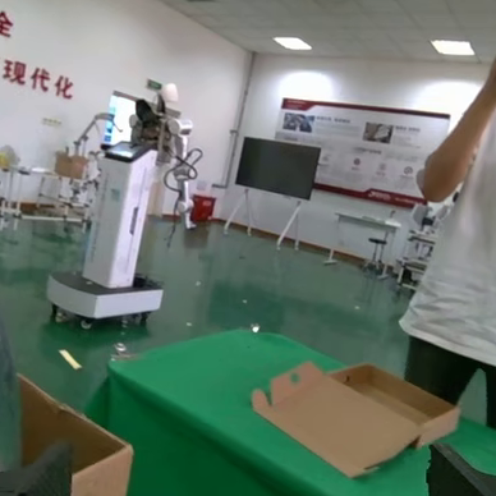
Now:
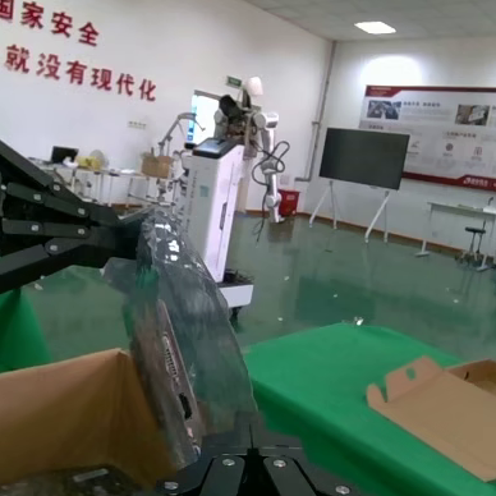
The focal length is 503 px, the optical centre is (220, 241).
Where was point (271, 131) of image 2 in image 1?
[185, 137]
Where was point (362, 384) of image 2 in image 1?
[249, 388]
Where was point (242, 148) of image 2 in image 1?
[155, 153]
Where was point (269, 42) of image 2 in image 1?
[190, 49]
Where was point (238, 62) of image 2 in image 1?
[159, 65]
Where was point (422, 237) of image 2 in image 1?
[330, 245]
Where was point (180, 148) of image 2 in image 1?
[96, 149]
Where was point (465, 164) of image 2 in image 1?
[371, 178]
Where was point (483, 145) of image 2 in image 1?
[387, 161]
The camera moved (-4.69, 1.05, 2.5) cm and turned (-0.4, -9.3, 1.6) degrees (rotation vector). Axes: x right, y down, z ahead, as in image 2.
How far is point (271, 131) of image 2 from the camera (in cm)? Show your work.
In image 1: (185, 137)
Lens distortion: small
With the camera's turn undone = (185, 137) rotated by (0.4, 9.3, -1.6) degrees = (264, 133)
Parallax in x = 264 − 271 = -7 px, too small to triangulate
Depth by eye ≈ 315.6 cm
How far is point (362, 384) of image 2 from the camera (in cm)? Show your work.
In image 1: (249, 388)
Lens distortion: small
With the camera's turn undone = (249, 388) rotated by (0.4, 9.3, -1.6) degrees = (336, 386)
Parallax in x = 336 − 362 = -26 px
Pixels from centre = 336 − 220 = 116 px
Depth = (focal length × move right − pixels from centre × move ahead) ÷ parallax = (503 × (-4.69) − 116 × 2.5) ÷ (-26) = (-2359.07 − 290) ÷ (-26) = -2649.07 ÷ (-26) = 101.9 cm
